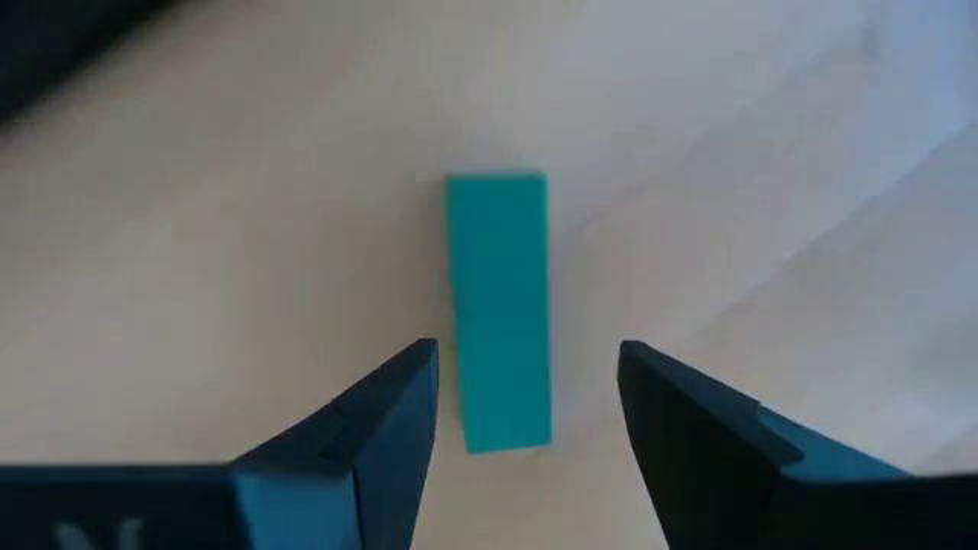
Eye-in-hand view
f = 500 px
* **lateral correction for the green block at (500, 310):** 7 mm left
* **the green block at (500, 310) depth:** 136 mm
